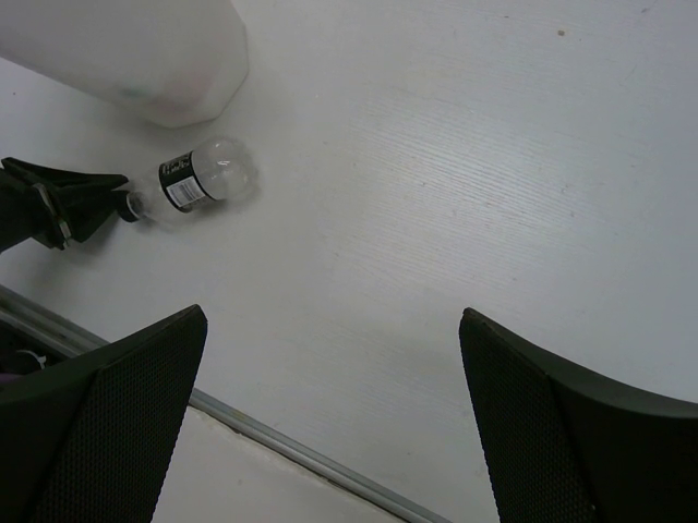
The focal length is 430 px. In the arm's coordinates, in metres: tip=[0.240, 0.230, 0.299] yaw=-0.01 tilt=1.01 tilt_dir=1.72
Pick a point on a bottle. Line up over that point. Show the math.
Bottle: pixel (214, 173)
Where the gripper would land: (414, 312)
Offset right in the image ≈ -0.197 m
Offset up in the image ≈ 0.141 m
Image right, in the arm's axes = (cos(yaw), sin(yaw)) = (cos(-0.01), sin(-0.01)) = (1.000, -0.010)
Image up, in the arm's axes = (-sin(yaw), cos(yaw)) = (0.010, 1.000)
Move = offset right × image right + offset up × image up = -0.197 × (1.000, -0.010) + 0.141 × (0.010, 1.000) = (-0.196, 0.143) m
Goal = tip + move = (0.240, 0.230) + (-0.196, 0.143) = (0.044, 0.373) m
Length of the move = √((-0.196)² + 0.143²) = 0.243 m
Lined up before moving (within 0.02 m)? 0.243 ≥ 0.02, so no
